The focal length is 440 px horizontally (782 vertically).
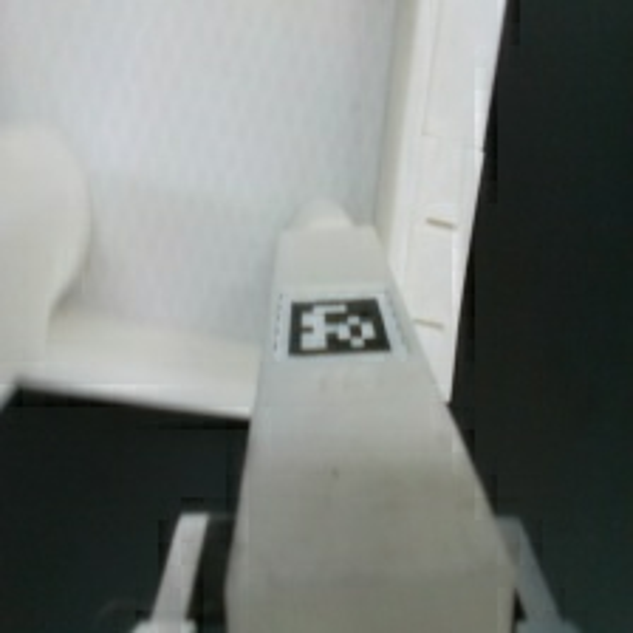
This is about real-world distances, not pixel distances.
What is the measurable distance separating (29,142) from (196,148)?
0.053 m

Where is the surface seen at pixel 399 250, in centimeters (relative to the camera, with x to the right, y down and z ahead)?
(2.7, -1.2, 15.2)

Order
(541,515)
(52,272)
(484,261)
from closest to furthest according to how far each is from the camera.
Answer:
(52,272) → (484,261) → (541,515)

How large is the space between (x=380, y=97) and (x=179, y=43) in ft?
0.243

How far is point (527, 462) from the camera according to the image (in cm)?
20.2

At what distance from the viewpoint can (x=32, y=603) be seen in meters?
0.190

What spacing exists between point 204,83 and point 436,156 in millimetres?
84

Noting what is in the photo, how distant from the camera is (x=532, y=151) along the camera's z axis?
179 mm

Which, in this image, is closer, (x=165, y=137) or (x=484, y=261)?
(x=165, y=137)

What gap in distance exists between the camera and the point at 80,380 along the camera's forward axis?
14.9cm

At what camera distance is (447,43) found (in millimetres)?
142

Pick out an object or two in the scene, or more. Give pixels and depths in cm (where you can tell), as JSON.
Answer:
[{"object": "tabletop", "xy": [199, 241], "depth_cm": 17.2}, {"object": "leg", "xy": [346, 425]}]

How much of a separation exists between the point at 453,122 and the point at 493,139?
1.56 inches

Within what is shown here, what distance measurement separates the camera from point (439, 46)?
0.466 feet

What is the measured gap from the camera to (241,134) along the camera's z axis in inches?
6.57

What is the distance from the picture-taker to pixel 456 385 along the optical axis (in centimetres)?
19.3

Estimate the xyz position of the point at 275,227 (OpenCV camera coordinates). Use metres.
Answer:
(-0.018, -0.018, 0.174)

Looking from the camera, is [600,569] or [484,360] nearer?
[484,360]
